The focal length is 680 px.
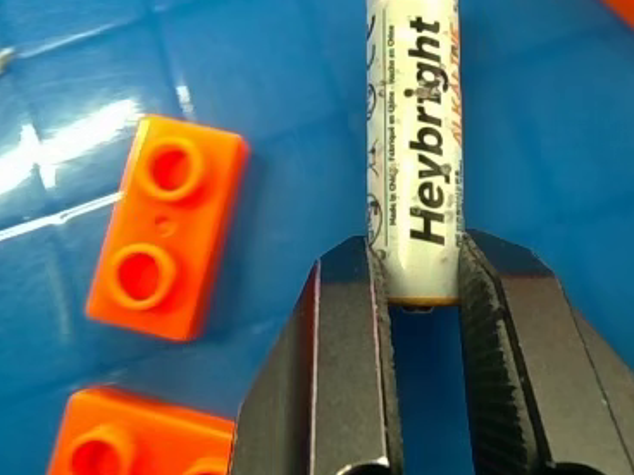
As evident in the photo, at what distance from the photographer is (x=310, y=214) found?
10.5cm

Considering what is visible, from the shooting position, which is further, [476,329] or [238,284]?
[238,284]

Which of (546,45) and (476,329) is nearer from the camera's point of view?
(476,329)

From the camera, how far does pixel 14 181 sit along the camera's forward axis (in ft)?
0.351

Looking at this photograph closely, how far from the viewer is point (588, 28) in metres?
0.106

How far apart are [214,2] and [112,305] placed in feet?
0.167

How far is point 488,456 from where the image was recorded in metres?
0.075

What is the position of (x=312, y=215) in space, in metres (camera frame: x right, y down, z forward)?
(-0.001, -0.003, 0.105)

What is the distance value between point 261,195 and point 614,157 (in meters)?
0.055

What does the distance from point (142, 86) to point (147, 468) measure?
58 millimetres

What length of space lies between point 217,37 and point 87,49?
0.86 inches

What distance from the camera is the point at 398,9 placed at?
0.310 feet

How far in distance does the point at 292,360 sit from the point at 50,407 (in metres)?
0.052

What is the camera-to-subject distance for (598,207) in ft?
0.342

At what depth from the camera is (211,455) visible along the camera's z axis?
3.66 inches

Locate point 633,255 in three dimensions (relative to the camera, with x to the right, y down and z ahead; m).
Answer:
(0.048, 0.003, 0.104)

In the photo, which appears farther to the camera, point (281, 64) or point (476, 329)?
point (281, 64)

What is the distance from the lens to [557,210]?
0.342ft

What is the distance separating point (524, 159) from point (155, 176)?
0.184 feet

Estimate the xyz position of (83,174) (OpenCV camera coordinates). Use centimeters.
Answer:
(-3.7, -1.0, 10.7)

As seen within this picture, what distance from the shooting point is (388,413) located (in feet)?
0.212
